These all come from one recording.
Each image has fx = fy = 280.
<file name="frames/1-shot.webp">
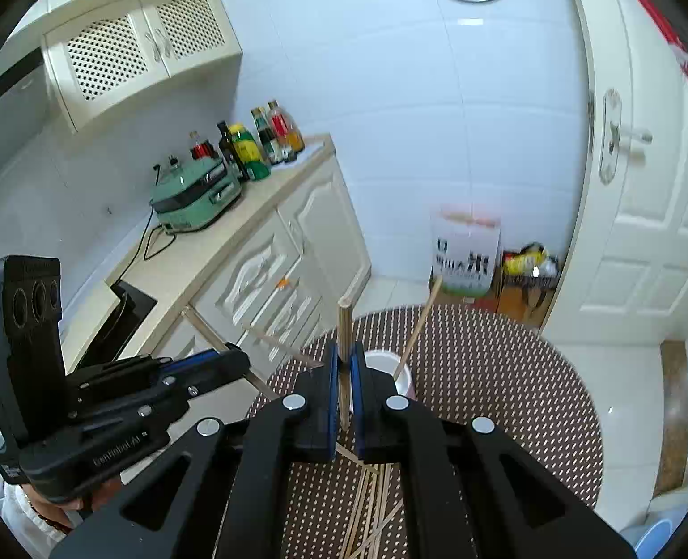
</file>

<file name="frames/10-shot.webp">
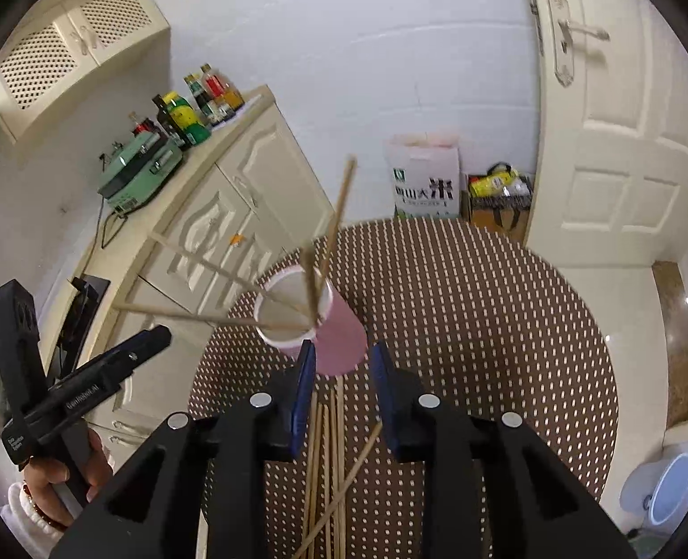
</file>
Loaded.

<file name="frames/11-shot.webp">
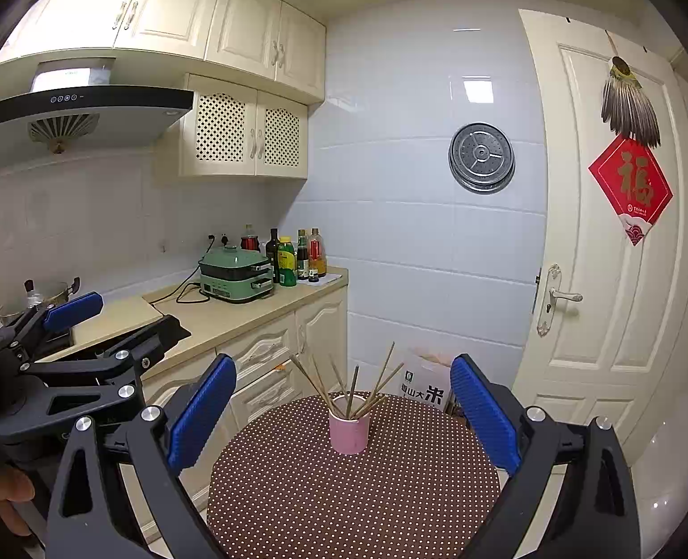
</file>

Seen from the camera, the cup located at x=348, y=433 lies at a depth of 46.1 cm.
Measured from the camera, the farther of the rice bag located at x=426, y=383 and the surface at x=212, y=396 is the rice bag located at x=426, y=383.
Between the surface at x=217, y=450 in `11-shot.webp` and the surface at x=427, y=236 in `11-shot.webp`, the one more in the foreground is the surface at x=217, y=450 in `11-shot.webp`.
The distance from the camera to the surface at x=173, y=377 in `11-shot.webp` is 66.8 cm.
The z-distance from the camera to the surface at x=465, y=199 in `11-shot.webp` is 103.3 cm.
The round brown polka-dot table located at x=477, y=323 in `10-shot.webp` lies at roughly 27.4 cm from the camera.
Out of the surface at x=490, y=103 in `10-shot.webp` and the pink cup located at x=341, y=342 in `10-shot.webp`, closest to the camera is the pink cup located at x=341, y=342 in `10-shot.webp`.
